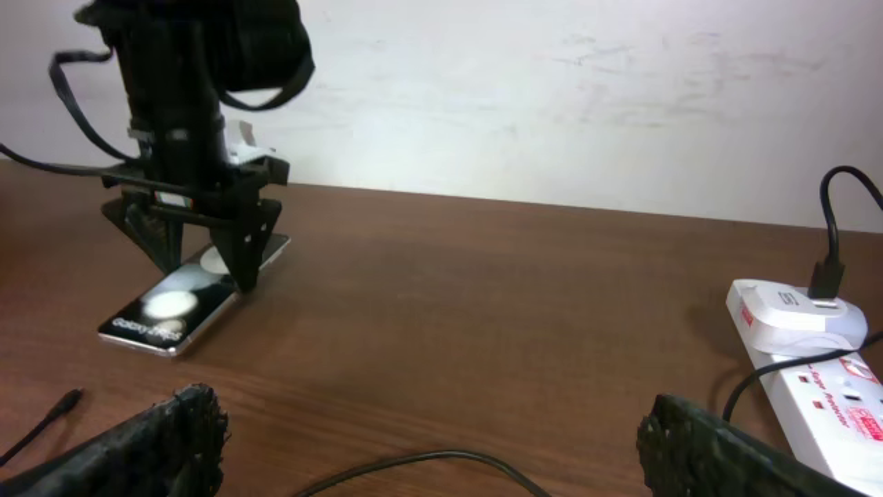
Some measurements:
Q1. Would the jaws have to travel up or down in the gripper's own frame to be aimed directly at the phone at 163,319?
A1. down

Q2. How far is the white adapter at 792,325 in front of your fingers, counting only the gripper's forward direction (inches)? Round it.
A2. 7

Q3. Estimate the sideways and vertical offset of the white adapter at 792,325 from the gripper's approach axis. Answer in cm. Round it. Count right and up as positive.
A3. [24, -10]

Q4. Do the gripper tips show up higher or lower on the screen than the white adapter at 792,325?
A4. Lower

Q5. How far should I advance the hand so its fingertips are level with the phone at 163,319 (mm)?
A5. 225

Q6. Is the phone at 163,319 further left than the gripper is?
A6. Yes

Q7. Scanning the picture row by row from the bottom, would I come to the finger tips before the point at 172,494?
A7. No

